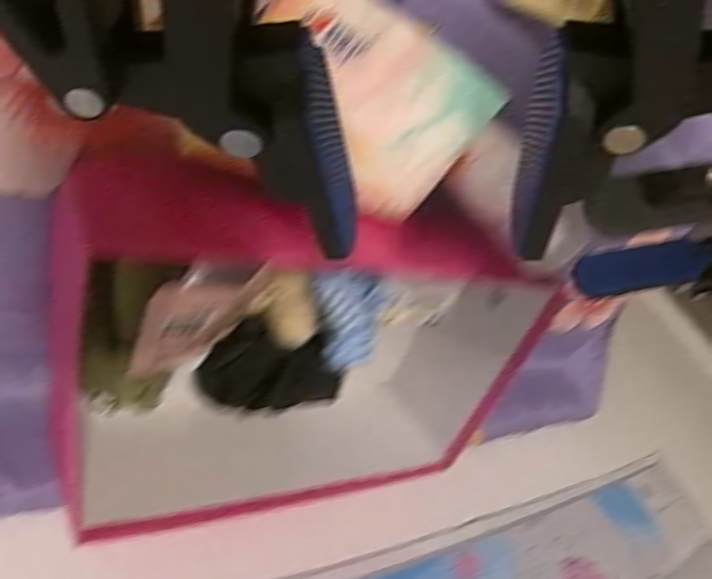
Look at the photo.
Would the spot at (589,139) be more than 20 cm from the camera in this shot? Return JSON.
{"result": false}

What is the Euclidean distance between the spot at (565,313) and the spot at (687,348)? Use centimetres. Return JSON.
{"result_cm": 107.3}

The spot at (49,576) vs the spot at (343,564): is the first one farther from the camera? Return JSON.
{"result": false}

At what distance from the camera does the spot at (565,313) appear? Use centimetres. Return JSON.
{"result_cm": 55.8}

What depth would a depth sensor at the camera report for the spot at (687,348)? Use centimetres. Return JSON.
{"result_cm": 134.6}

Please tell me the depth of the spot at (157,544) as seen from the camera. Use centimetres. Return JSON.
{"result_cm": 31.6}

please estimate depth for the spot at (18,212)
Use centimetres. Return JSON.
{"result_cm": 22.8}

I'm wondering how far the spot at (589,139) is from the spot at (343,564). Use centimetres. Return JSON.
{"result_cm": 36.9}

